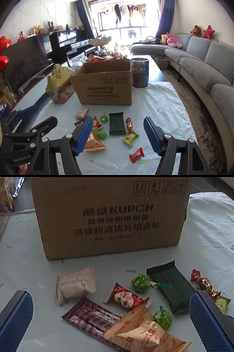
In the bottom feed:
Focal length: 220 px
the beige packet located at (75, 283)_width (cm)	3.4
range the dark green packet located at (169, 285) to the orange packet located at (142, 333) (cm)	10.6
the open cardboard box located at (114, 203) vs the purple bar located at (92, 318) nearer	purple bar
